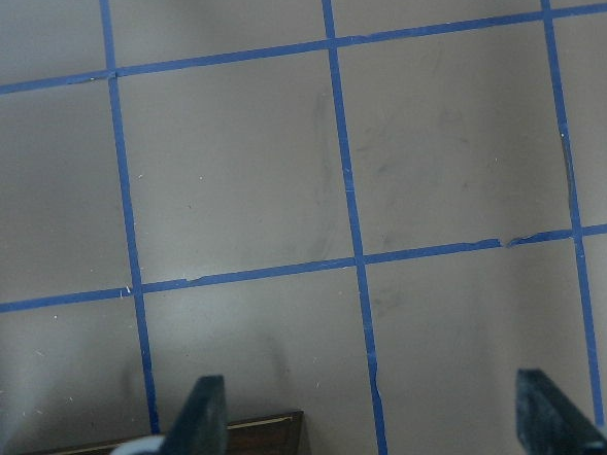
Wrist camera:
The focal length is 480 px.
How far do you have to raise or lower the gripper, in its own frame, to point straight at the drawer at [259, 429]? A rough figure will do. Say it as you would aloud. -> twenty-one centimetres down
Where does the drawer at [259, 429] sit, left or right, with respect to the gripper? -> left
Is the drawer at [259, 429] beyond where the jaws end up after a 10 centimetres advance along their pointing direction? -> yes
